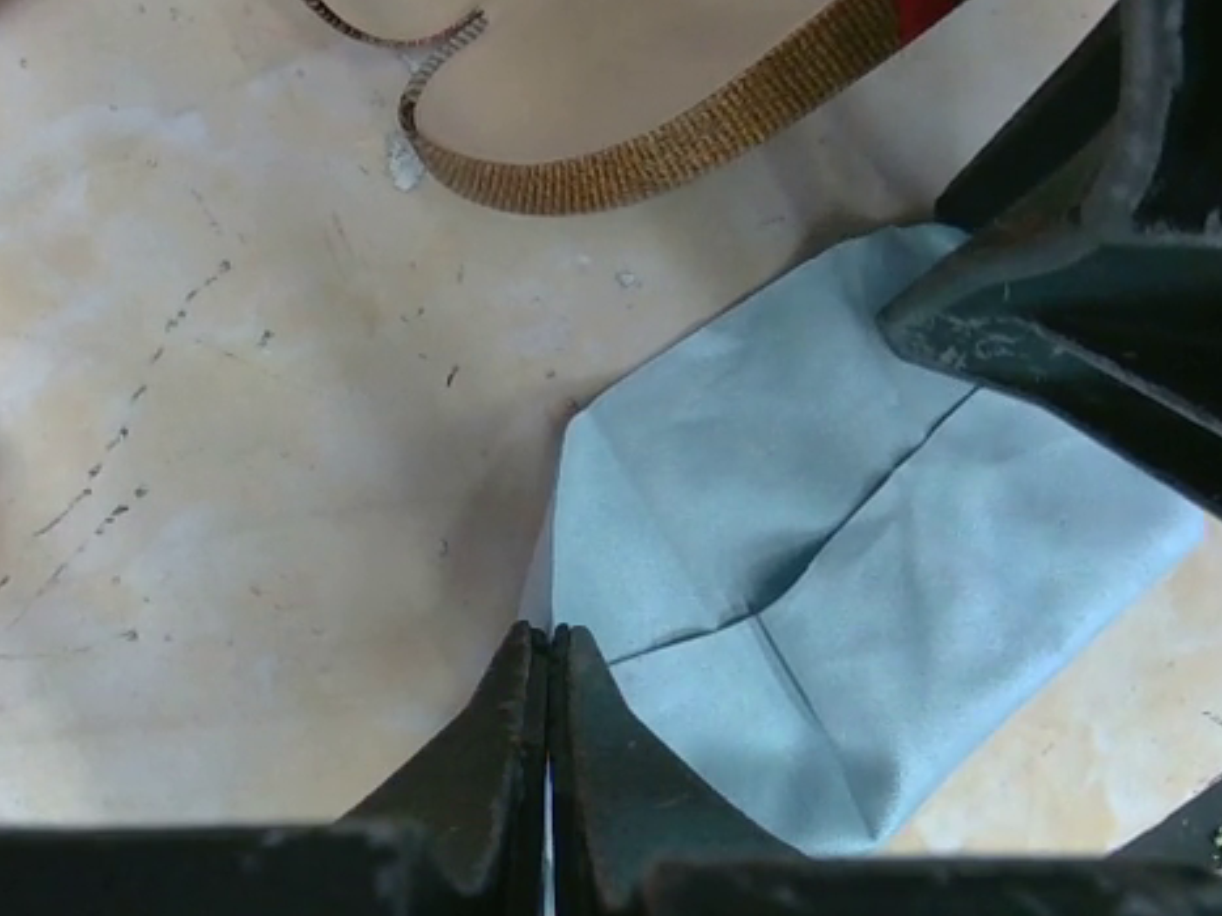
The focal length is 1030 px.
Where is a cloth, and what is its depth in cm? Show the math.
Location: (833, 553)
Opposite edges: (685, 344), (1006, 716)
Apparent span = √((1006 - 685)² + (716 - 344)²) = 491 px
Physical span ≈ 8.3 cm
Distance from the camera = focal length × physical span / apparent span = 1030 × 8.3 / 491 = 17.4 cm
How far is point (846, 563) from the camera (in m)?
0.17
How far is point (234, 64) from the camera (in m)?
0.15
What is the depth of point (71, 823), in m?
0.15
